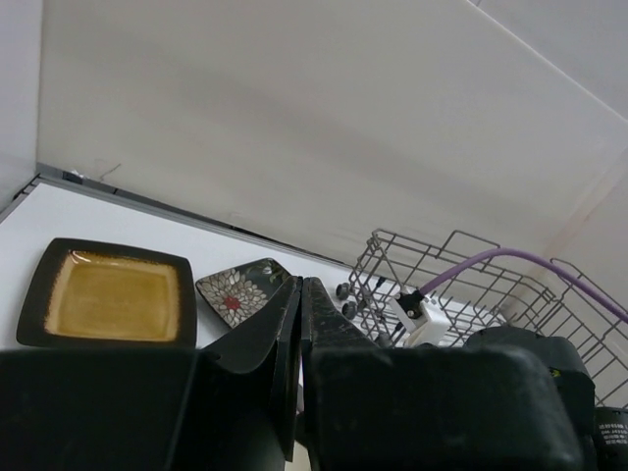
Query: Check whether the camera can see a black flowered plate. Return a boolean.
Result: True
